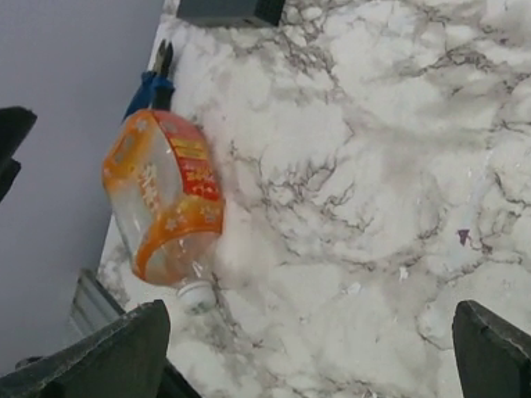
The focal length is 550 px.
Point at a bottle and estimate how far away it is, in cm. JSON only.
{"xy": [157, 172], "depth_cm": 49.2}
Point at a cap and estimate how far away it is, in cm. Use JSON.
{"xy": [197, 294], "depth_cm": 47.7}
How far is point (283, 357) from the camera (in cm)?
39.9
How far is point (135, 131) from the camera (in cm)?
50.8
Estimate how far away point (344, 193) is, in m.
0.374
